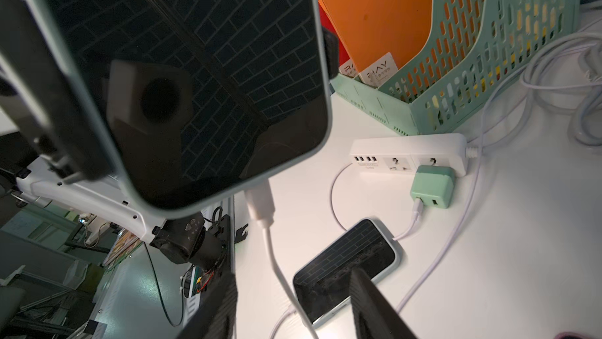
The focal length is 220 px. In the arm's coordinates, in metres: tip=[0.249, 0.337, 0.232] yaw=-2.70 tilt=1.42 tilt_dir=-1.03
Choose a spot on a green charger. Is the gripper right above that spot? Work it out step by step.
Green charger: at (433, 183)
Going straight down, the gripper lands at: (287, 277)
Error right in the image ~ 0.098 m
Error up in the image ~ 0.154 m
Image right, in the arm's axes = (cos(yaw), sin(yaw)) = (cos(-2.70), sin(-2.70)) = (-0.904, -0.427)
Image up, in the arm's axes = (-sin(yaw), cos(yaw)) = (0.427, -0.904)
Move = error right * image right + error up * image up = 0.098 * (-0.904, -0.427) + 0.154 * (0.427, -0.904) = (-0.023, -0.181) m
Target = tip + move = (0.249, 0.337) + (-0.023, -0.181) = (0.226, 0.156) m
Length of the move = sqrt((-0.023)**2 + (-0.181)**2) = 0.182 m
Lined up (within 0.02 m)? 0.182 >= 0.02, so no
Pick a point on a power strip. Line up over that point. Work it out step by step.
Power strip: at (395, 155)
Going straight down, the gripper lands at: (287, 277)
Error right in the image ~ 0.076 m
Error up in the image ~ 0.204 m
Image right, in the arm's axes = (cos(yaw), sin(yaw)) = (cos(-2.70), sin(-2.70)) = (-0.904, -0.427)
Image up, in the arm's axes = (-sin(yaw), cos(yaw)) = (0.427, -0.904)
Move = error right * image right + error up * image up = 0.076 * (-0.904, -0.427) + 0.204 * (0.427, -0.904) = (0.018, -0.217) m
Target = tip + move = (0.249, 0.337) + (0.018, -0.217) = (0.267, 0.120) m
Length of the move = sqrt(0.018**2 + (-0.217)**2) = 0.218 m
Already lined up (within 0.02 m)? 0.218 >= 0.02, so no
